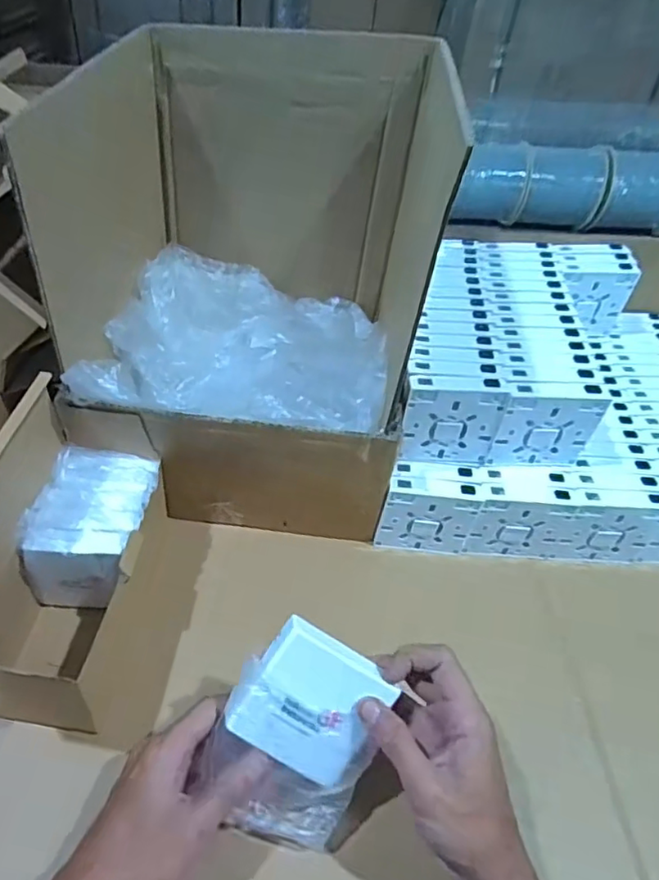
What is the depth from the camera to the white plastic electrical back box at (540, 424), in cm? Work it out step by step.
Opposite edges: (486, 462), (609, 400)
Actual span across the line of sight: about 12.7 cm
Span in pixels = sqrt((609 - 486)^2 + (462 - 400)^2) = 138 px
Focal length: about 580 px
Depth = focal length * actual span / span in pixels = 580 * 12.7 / 138 = 53.4 cm
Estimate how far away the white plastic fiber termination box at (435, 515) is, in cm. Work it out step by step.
Opposite edges: (383, 508), (470, 536)
Actual span across the line of sight: about 8.9 cm
Span in pixels = sqrt((470 - 383)^2 + (536 - 508)^2) = 91 px
Depth = focal length * actual span / span in pixels = 580 * 8.9 / 91 = 56.7 cm
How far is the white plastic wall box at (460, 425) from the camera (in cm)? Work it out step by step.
Opposite edges: (401, 423), (500, 423)
Actual span across the line of sight: about 9.2 cm
Span in pixels = 500 - 401 = 99 px
Depth = focal length * actual span / span in pixels = 580 * 9.2 / 99 = 53.9 cm
